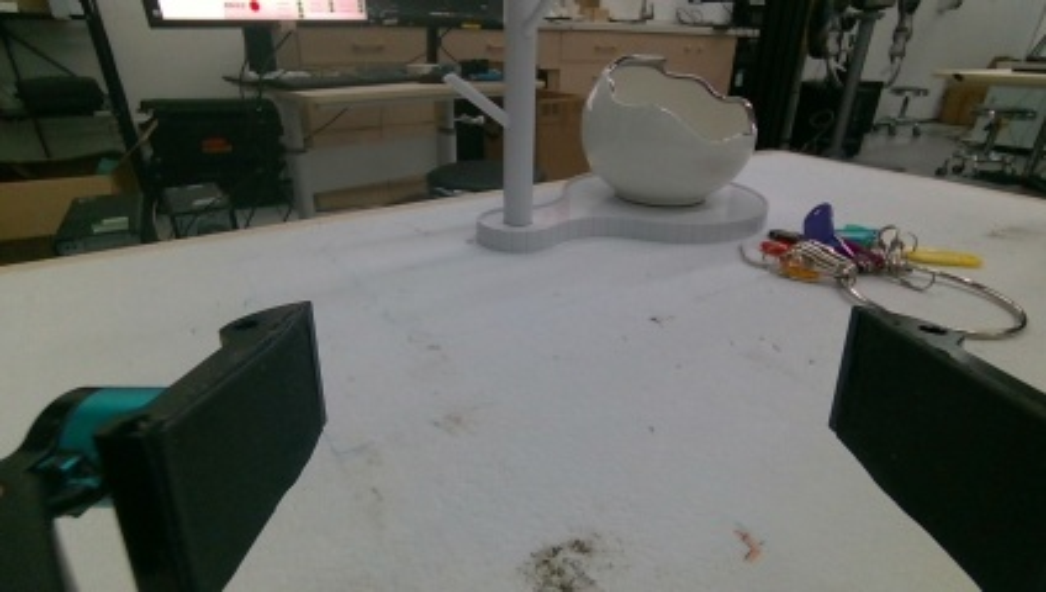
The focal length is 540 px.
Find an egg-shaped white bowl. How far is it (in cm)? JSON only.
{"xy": [667, 131], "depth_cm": 37.1}
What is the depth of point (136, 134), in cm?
229.7
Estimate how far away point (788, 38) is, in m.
2.899
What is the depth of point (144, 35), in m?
2.454
